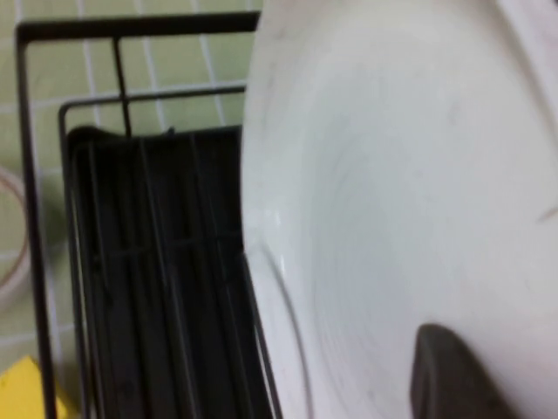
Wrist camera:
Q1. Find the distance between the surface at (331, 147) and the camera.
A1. 19.9 centimeters

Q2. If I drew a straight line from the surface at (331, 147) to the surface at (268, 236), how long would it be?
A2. 6.2 centimeters

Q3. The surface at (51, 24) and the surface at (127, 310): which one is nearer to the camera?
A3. the surface at (127, 310)

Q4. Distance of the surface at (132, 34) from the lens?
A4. 37.5 centimeters

